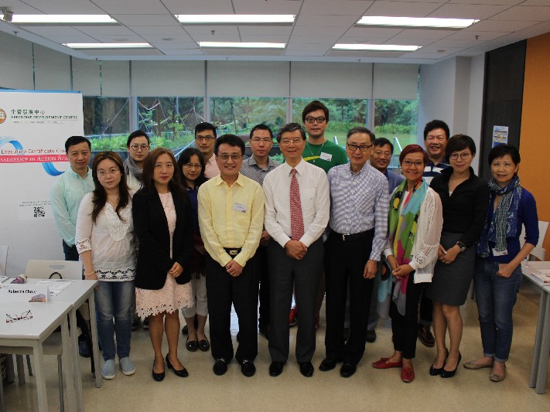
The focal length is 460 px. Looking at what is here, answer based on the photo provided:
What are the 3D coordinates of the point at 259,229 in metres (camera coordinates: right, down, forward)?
(-0.11, 0.16, 3.17)

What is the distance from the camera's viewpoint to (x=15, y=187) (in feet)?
14.8

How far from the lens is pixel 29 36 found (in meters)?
6.35

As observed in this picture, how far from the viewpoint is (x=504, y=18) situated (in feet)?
16.6

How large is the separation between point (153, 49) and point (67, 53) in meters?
1.72

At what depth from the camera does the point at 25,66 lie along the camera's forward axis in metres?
7.17

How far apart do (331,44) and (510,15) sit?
103 inches

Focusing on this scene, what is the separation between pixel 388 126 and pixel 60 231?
7472mm

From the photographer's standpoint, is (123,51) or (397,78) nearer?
(123,51)

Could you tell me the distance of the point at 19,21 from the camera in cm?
543

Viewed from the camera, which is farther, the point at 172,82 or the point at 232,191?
the point at 172,82

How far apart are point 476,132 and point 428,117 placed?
1.48 meters

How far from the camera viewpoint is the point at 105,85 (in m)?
9.22

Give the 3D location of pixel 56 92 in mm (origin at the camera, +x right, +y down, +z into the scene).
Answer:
(-2143, -1117, 4507)

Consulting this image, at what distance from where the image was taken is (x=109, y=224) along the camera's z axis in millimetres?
3062

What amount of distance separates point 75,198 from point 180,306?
1268mm

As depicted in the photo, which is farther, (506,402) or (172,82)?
(172,82)

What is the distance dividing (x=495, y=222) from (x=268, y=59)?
643cm

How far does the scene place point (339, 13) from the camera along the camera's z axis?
195 inches

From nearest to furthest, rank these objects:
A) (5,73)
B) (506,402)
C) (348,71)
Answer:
1. (506,402)
2. (5,73)
3. (348,71)

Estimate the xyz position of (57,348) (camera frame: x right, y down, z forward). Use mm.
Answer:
(-1308, 857, 2762)

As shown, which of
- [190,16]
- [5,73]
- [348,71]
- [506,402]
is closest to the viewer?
[506,402]

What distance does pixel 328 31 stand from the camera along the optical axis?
5.90 meters
